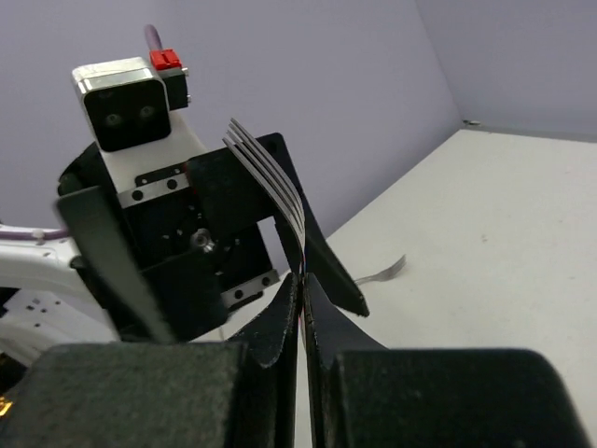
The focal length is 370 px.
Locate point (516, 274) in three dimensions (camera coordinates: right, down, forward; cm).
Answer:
(27.4, 5.9, 47.4)

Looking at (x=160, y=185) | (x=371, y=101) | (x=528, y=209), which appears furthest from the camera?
(x=371, y=101)

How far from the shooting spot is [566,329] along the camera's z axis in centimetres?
39.0

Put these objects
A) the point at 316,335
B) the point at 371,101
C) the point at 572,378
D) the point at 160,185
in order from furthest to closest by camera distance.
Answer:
the point at 371,101 > the point at 572,378 > the point at 160,185 > the point at 316,335

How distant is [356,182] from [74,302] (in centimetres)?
59.1

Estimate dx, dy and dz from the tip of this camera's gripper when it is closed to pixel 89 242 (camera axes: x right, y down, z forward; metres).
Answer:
(-0.100, -0.012, 0.021)

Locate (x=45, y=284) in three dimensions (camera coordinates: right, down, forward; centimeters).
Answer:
(-25.5, 5.3, 35.5)

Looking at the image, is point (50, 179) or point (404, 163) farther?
point (404, 163)

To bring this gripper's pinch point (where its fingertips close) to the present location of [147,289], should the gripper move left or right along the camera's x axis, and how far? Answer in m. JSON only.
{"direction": "left", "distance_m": 0.072}

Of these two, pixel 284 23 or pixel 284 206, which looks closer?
pixel 284 206

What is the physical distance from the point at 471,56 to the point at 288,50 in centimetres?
36.2

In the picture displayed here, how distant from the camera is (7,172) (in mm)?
609

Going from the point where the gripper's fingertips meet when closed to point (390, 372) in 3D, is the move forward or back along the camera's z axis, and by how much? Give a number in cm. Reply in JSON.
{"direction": "back", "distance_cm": 11.7}

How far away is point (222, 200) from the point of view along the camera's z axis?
21.7cm

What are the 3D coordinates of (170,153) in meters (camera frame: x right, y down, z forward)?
(-0.082, -0.046, 0.221)

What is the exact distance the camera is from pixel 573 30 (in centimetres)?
52.8

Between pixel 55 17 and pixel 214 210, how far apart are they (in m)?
0.58

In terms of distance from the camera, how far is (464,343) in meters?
0.44

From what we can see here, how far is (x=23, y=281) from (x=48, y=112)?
14.60 inches

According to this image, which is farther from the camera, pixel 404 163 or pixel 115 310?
pixel 404 163

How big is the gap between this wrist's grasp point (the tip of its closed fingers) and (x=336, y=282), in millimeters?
37

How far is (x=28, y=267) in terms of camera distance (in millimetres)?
341

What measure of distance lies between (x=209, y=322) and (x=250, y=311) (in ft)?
1.82

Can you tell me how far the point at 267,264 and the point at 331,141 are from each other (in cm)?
58.6

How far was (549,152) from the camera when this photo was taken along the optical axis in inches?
24.05

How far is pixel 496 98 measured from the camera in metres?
0.74

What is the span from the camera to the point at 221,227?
21.8 centimetres
